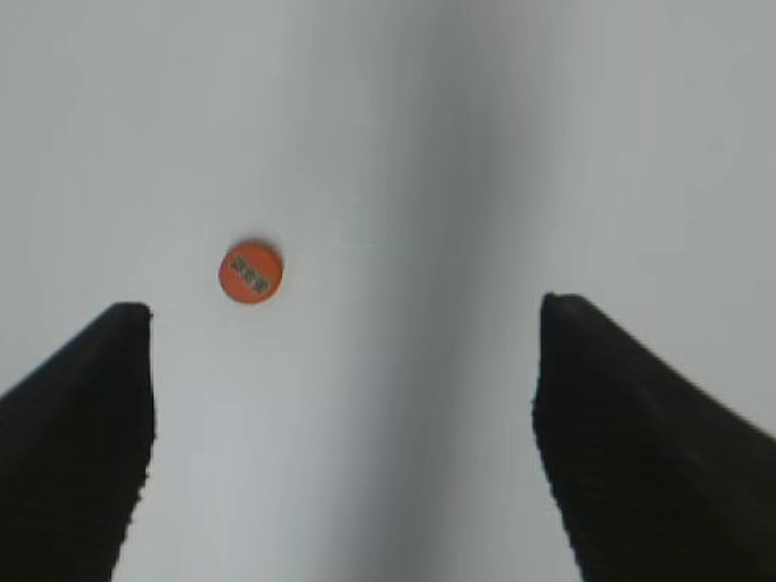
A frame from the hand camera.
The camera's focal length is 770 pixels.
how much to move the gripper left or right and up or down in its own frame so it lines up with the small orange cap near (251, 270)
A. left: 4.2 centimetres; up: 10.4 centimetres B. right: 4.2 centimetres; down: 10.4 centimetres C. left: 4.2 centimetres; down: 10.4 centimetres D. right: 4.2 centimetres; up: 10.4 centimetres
C
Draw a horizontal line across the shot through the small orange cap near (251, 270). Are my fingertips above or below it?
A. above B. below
B
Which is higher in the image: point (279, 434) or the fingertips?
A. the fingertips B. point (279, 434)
A
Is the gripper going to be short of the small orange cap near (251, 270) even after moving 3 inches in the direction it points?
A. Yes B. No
A
